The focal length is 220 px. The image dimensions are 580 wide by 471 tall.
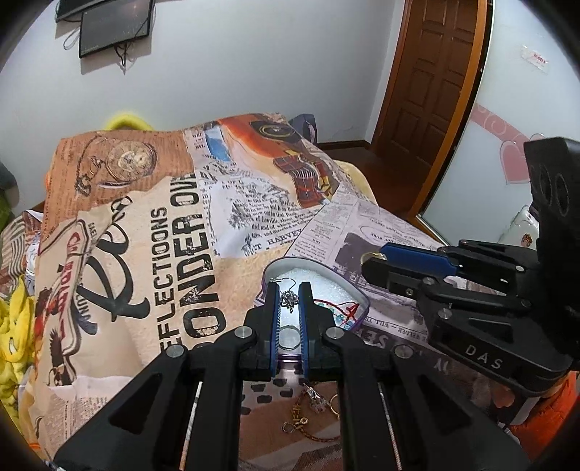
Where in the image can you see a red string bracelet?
(350,313)

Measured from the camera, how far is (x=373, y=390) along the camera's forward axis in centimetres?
4.9

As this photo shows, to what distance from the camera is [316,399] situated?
0.465 feet

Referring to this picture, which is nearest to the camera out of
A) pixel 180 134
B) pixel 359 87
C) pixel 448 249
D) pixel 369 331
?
pixel 448 249

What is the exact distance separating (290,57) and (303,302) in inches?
61.32

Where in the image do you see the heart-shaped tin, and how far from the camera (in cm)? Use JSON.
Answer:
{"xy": [357, 295], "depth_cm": 18.4}

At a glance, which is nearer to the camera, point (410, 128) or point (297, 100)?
point (297, 100)

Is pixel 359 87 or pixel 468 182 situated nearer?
pixel 468 182

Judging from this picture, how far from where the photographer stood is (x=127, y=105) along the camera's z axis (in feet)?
2.654

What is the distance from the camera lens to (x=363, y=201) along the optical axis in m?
0.386

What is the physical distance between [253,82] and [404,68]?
131.2 cm

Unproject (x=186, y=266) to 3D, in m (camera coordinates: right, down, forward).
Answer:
(-0.112, 0.035, 0.219)

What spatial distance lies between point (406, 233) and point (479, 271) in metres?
0.194

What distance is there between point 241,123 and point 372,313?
63.4 cm

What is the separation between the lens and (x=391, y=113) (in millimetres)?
1666

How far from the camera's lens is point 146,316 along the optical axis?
0.565 feet

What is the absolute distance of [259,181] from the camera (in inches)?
14.17

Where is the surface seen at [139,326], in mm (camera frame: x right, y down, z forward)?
(-143, 88, 162)

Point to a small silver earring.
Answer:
(289,299)

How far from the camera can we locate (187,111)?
3.472 feet
